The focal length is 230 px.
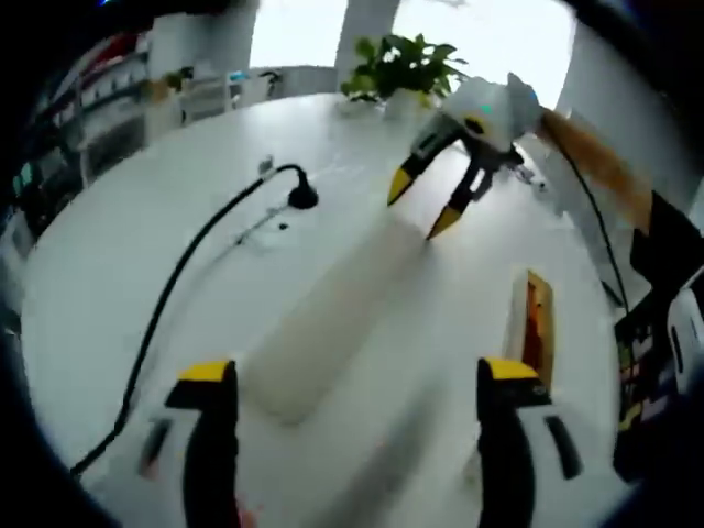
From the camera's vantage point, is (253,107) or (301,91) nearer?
(253,107)

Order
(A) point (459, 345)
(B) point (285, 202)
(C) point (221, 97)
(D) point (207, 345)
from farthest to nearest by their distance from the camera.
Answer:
(C) point (221, 97), (B) point (285, 202), (A) point (459, 345), (D) point (207, 345)

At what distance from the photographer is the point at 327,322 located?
17.2 centimetres

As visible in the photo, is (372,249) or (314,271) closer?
(314,271)

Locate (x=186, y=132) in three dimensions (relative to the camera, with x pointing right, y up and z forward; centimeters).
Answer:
(-48.0, 35.8, 43.0)

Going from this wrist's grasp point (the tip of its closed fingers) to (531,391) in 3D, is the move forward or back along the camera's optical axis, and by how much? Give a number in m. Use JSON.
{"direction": "back", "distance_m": 0.059}

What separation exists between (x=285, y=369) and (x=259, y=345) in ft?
0.086

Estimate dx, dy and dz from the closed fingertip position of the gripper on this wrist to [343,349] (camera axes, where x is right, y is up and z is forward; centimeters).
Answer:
(-0.9, -1.4, 3.6)

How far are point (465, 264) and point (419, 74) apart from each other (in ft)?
2.264

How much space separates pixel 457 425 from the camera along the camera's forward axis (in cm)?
12.7

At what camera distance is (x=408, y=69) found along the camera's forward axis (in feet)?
1.779

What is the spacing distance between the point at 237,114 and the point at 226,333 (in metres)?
0.714

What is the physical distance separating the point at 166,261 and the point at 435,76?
0.859 m

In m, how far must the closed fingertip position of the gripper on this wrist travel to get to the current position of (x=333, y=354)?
0.039

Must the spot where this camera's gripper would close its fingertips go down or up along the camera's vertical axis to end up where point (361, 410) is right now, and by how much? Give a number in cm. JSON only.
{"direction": "down", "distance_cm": 5.0}

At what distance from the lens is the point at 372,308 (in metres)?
0.188

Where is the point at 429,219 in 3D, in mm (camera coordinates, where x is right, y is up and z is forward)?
(93, 55, 291)

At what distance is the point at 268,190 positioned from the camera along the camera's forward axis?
0.903 ft

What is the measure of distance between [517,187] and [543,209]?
0.097 meters

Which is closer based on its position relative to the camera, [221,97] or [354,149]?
[354,149]

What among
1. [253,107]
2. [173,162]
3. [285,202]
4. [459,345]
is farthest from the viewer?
[253,107]

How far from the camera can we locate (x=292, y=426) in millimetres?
116

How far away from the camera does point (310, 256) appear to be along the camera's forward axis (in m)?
0.214

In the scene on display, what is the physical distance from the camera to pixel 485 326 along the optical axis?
0.192 m

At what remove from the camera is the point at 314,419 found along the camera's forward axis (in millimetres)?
122

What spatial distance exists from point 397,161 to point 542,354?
39.1 cm

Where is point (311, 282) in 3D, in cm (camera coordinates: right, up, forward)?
(-4.1, -1.8, 19.5)
